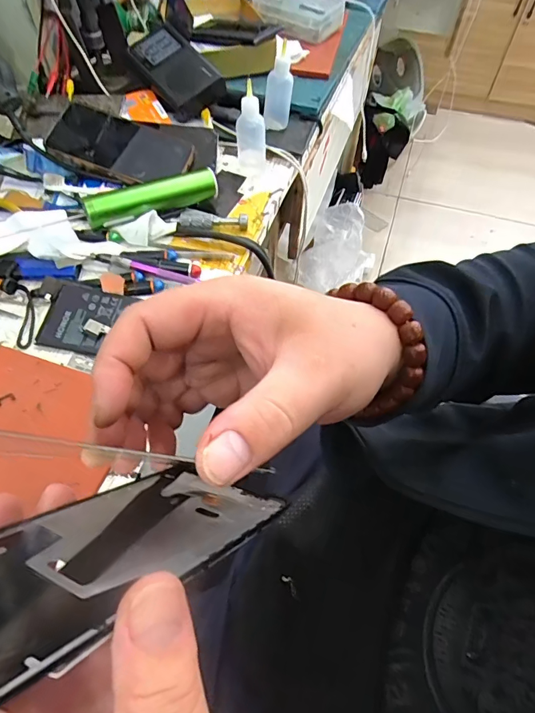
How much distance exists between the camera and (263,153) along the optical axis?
583mm

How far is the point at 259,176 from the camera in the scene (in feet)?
1.898

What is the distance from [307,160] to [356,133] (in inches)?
40.33

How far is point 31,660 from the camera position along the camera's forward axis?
4.27 inches

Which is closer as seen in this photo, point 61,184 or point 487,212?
point 61,184

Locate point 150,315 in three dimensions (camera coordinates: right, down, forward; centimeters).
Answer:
(-4.9, -1.7, 18.3)

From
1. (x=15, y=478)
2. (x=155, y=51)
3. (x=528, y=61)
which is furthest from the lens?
(x=528, y=61)

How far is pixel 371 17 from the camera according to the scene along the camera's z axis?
93.6cm

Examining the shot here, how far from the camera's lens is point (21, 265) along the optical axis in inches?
17.33

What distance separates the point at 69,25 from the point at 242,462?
697 millimetres

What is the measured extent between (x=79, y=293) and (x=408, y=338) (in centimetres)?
32.2

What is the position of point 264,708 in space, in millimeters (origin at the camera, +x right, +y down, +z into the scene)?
(-2, 264, 332)

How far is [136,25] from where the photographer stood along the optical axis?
0.723 metres

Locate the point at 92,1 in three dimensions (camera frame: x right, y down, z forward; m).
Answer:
(-0.237, -0.480, 0.598)

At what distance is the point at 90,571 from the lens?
14.7cm

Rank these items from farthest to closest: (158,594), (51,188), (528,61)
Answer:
(528,61) > (51,188) > (158,594)

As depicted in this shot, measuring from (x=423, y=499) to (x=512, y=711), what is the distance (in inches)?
3.95

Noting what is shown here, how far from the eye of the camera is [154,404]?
9.02 inches

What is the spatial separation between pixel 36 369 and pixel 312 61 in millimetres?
682

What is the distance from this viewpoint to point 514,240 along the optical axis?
1.917 metres

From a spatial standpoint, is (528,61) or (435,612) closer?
(435,612)

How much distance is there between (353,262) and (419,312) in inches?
49.56

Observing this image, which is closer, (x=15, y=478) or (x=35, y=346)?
(x=15, y=478)
